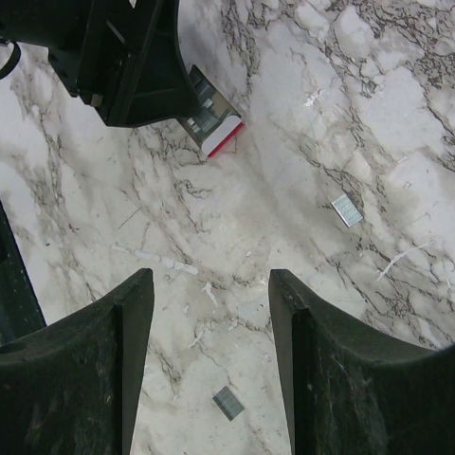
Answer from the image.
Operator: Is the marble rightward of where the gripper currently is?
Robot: Yes.
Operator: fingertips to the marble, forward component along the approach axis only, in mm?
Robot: 139 millimetres.
